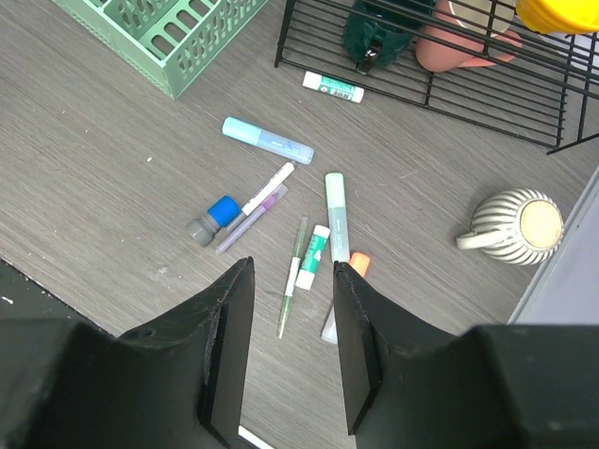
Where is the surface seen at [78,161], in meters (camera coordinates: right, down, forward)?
(-0.264, -0.075, 0.439)

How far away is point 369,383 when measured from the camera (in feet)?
0.23

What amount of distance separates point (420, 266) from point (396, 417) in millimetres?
461

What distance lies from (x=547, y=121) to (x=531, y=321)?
11.68 inches

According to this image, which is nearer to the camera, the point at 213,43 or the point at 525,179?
the point at 213,43

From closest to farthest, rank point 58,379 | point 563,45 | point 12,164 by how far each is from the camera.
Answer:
1. point 58,379
2. point 12,164
3. point 563,45

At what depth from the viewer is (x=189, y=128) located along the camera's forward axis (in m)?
0.46

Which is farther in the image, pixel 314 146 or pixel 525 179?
pixel 525 179

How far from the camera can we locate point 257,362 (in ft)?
1.49

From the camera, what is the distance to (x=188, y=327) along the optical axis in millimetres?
77

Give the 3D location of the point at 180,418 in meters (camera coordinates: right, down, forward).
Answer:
(-0.021, 0.034, 0.064)

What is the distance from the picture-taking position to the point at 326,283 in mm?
475

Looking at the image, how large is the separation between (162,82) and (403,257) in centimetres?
37.2

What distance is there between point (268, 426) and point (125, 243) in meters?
0.28

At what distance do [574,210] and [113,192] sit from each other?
649mm

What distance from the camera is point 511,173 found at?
53.4cm

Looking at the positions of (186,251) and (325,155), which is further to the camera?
(325,155)

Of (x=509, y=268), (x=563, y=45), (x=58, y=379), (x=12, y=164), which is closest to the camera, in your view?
(x=58, y=379)

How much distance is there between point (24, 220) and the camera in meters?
0.42

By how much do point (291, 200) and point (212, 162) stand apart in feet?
0.36

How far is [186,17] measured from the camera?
1.557 feet

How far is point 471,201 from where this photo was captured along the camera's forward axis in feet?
1.70

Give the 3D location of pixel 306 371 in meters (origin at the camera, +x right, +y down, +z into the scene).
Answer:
(0.008, 0.184, 0.461)
